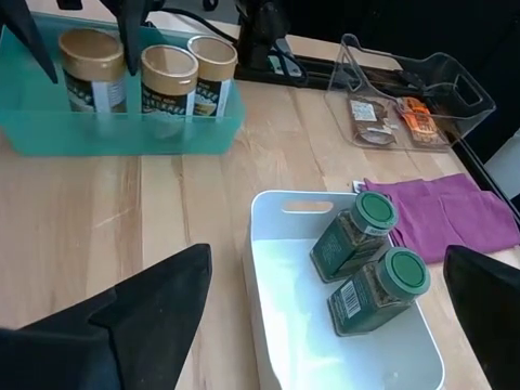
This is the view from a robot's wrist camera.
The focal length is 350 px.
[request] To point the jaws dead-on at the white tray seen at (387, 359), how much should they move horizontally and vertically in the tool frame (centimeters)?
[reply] right: 7.9 centimeters, then down: 20.9 centimeters
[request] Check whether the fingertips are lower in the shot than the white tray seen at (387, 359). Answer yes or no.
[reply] no
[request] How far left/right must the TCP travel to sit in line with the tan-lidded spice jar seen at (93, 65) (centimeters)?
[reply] left: 20.6 centimeters
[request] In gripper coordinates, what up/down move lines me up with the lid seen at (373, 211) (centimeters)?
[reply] down: 7.0 centimeters
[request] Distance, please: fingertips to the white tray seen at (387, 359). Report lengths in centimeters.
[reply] approximately 27.9 centimeters
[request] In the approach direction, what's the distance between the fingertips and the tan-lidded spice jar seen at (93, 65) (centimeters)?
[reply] approximately 26.8 centimeters
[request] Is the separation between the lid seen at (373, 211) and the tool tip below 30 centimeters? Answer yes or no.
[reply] yes
